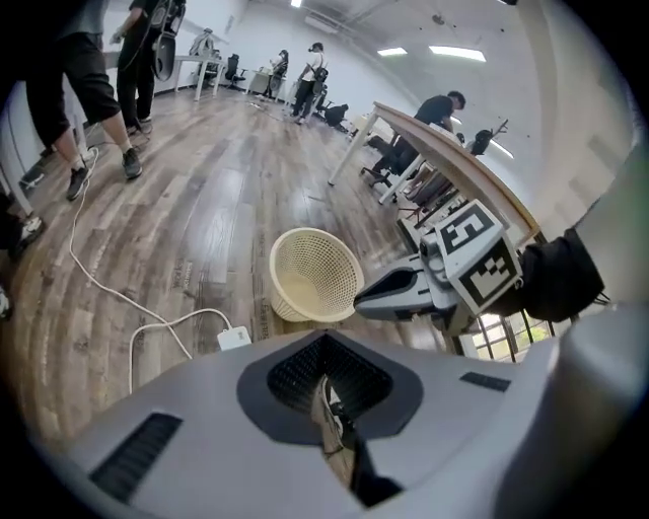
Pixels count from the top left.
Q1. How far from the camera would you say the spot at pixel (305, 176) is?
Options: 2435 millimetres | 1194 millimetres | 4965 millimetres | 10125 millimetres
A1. 1194 millimetres

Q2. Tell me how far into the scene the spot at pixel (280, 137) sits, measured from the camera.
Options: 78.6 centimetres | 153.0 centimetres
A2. 153.0 centimetres

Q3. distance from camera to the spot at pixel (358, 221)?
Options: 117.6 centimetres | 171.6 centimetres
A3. 117.6 centimetres

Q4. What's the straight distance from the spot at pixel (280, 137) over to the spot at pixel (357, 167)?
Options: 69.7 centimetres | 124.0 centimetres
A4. 124.0 centimetres

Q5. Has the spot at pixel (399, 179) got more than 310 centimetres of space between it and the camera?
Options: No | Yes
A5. No

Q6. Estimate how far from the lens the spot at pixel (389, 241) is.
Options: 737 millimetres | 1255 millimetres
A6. 1255 millimetres

